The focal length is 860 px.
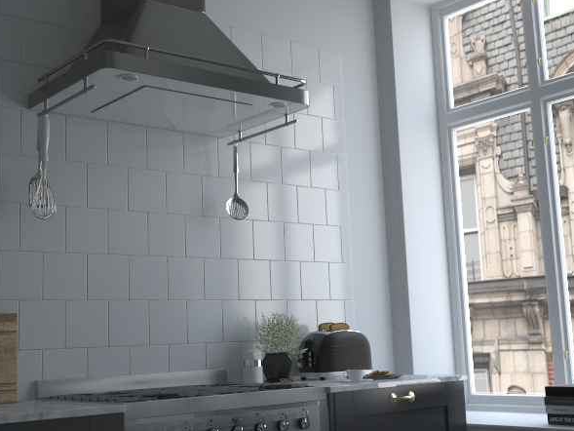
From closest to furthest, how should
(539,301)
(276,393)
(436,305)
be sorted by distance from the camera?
(276,393) → (539,301) → (436,305)

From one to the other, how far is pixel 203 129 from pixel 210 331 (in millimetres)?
797

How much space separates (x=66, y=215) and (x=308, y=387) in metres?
1.05

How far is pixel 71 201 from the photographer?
311 centimetres

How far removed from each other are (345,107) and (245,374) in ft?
4.60

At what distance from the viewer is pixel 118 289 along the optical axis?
318 cm

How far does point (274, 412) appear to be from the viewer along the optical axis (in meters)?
2.80

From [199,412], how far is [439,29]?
2569mm

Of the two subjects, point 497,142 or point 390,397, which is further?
point 497,142

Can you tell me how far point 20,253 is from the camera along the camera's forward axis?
2968 mm

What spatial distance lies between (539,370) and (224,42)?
2017mm

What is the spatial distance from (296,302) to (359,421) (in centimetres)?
79

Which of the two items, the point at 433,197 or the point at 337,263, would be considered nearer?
the point at 337,263

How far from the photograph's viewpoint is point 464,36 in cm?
430

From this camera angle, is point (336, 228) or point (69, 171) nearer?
point (69, 171)

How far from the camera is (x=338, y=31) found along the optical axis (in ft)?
13.5

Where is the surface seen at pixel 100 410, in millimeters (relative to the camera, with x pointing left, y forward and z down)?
(514, 2408, 537)

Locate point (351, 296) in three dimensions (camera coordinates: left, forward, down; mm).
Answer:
(-292, 3919, 368)

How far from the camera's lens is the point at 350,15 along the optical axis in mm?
4178

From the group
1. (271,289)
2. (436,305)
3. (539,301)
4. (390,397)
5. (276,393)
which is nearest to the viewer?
(276,393)

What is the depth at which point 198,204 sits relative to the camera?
11.3 ft

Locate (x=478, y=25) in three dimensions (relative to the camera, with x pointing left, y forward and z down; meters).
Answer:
(-0.95, 4.23, -0.94)

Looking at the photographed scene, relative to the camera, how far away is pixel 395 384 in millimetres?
3144
